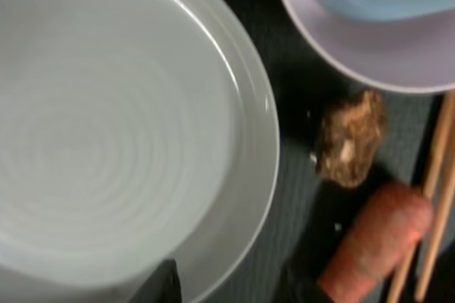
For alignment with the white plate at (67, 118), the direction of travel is left.
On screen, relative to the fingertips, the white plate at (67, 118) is higher.
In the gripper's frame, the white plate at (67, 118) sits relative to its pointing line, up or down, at 0.006 m up.
